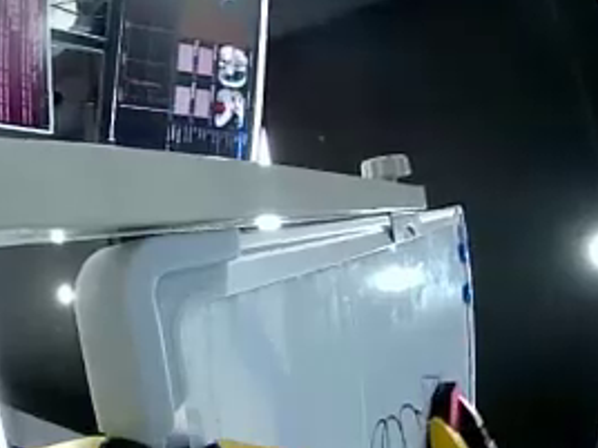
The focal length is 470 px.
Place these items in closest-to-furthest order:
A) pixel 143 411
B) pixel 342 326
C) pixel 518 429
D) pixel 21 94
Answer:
pixel 143 411 < pixel 342 326 < pixel 21 94 < pixel 518 429

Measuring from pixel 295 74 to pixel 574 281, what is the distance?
1.68m

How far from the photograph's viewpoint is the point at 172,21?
0.75m

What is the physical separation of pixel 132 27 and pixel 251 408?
74.4 centimetres

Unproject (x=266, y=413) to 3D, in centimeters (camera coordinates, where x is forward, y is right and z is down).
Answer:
(14.4, -0.8, 6.1)

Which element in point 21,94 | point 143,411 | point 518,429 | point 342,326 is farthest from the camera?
point 518,429

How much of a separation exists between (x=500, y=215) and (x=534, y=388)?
0.80 meters

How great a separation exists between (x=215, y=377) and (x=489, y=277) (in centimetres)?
209.7

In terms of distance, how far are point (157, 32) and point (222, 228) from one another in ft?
2.38

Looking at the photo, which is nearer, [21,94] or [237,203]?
[237,203]

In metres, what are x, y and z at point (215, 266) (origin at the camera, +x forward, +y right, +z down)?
(0.125, -0.022, 0.011)

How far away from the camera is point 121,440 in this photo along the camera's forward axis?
95 millimetres

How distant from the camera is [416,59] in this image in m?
2.11

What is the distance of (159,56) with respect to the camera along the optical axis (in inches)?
29.37

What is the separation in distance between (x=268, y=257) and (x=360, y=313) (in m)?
0.09

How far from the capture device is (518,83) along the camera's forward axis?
1.93m

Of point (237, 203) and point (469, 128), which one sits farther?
point (469, 128)

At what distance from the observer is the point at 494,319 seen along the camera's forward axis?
2001 millimetres

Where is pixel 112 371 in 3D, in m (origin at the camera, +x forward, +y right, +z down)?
(0.096, -0.040, 0.033)

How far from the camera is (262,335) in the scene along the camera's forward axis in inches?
5.78

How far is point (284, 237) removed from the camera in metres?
0.17

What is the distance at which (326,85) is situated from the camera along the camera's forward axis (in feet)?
7.50

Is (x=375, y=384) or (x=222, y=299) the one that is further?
(x=375, y=384)
